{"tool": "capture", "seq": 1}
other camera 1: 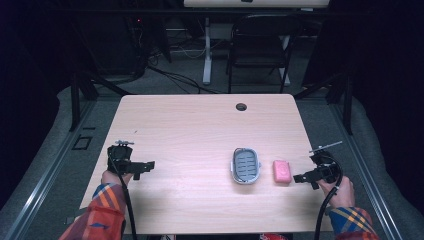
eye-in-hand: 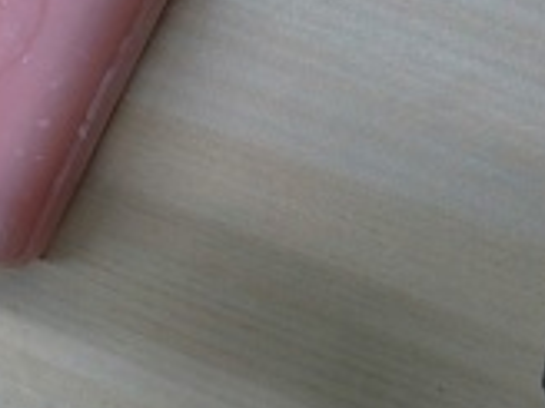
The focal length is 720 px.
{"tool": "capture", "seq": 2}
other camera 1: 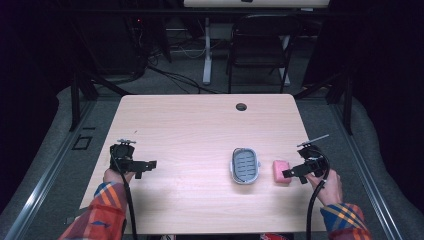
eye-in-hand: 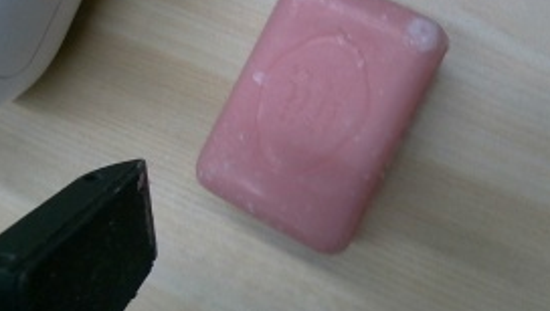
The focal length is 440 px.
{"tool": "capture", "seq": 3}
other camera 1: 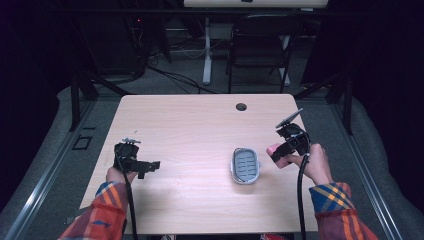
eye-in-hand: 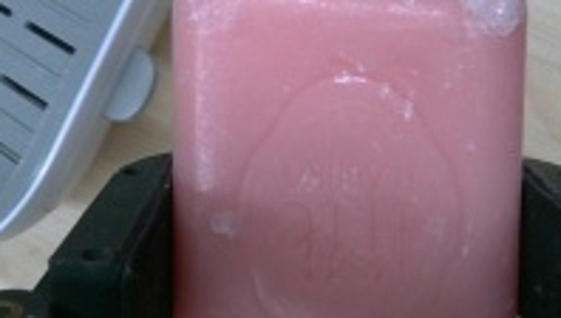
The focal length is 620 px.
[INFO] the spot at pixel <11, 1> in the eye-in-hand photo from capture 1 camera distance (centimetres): 12.2
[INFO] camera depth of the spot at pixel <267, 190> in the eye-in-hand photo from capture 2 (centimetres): 13.3
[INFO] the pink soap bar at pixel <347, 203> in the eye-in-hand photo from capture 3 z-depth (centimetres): 8.3
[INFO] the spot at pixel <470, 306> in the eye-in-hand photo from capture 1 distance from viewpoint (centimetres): 14.6
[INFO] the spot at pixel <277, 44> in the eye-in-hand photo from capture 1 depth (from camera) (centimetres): 15.1
